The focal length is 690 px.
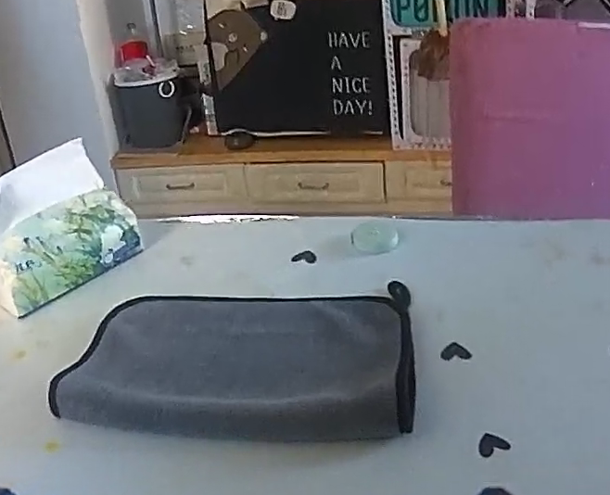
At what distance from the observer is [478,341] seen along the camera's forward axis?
1.984ft

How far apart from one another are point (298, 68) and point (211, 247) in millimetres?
1601

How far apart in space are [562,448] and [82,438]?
0.384m

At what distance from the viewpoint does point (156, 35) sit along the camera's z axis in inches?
103.80

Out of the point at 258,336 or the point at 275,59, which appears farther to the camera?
the point at 275,59

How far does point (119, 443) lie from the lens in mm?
525

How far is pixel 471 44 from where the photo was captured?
184.4cm

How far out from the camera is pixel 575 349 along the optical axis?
58.3 cm

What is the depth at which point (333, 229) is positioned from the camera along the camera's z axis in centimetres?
80.9

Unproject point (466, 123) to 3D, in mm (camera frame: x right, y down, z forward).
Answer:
(467, -361, 1935)

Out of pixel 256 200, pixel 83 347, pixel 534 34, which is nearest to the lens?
pixel 83 347

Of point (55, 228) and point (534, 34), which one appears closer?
point (55, 228)

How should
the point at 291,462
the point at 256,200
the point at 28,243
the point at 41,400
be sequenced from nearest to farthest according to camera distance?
the point at 291,462, the point at 41,400, the point at 28,243, the point at 256,200

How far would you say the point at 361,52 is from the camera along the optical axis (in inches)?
86.41

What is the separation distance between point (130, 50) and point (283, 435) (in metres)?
2.222

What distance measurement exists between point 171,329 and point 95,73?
6.362ft

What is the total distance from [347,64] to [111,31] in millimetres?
897

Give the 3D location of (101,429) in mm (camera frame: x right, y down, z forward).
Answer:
(-168, 150, 540)

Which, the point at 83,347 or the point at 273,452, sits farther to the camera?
the point at 83,347

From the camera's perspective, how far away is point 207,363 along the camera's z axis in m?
0.593

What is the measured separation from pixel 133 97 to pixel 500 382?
83.12 inches

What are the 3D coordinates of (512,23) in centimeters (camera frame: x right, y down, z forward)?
(58.2, -63.3, 180.3)

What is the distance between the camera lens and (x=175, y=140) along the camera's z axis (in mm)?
2499
